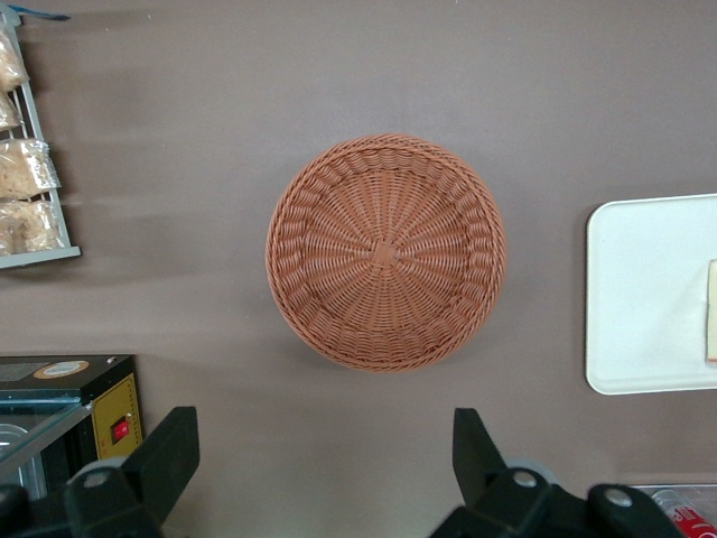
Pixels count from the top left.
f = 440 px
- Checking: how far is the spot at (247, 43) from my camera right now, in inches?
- 21.5 inches.
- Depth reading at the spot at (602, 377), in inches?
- 23.8 inches.
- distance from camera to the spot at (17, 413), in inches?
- 19.9 inches.
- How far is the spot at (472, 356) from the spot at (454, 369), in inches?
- 1.2 inches.
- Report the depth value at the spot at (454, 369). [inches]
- 24.0 inches.
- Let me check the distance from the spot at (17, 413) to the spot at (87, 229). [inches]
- 9.5 inches.
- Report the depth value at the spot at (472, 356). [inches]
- 23.9 inches.
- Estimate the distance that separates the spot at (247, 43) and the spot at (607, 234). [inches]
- 20.7 inches.
